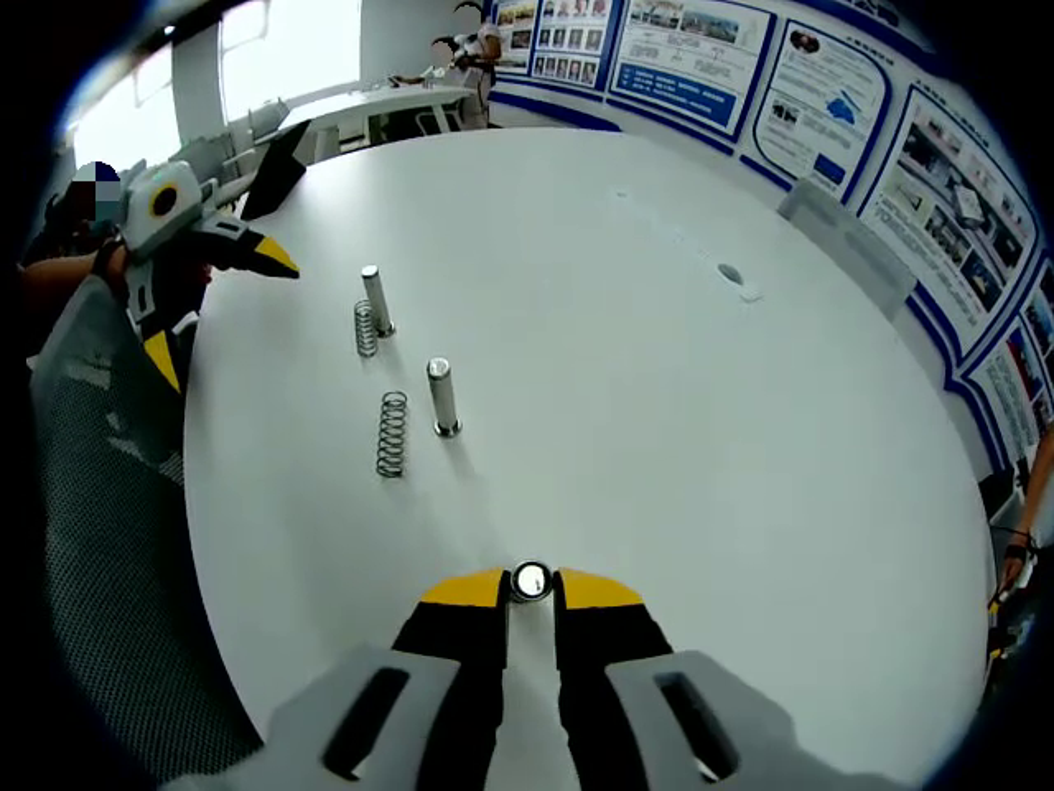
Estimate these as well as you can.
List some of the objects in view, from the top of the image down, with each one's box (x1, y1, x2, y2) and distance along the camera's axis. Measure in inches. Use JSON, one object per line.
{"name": "gray chair", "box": [415, 102, 463, 137], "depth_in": 61.2}
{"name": "white table", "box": [186, 129, 990, 789], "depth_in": 10.2}
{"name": "metal spring", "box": [354, 300, 377, 358], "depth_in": 9.4}
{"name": "metal spring", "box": [375, 391, 408, 478], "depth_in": 7.8}

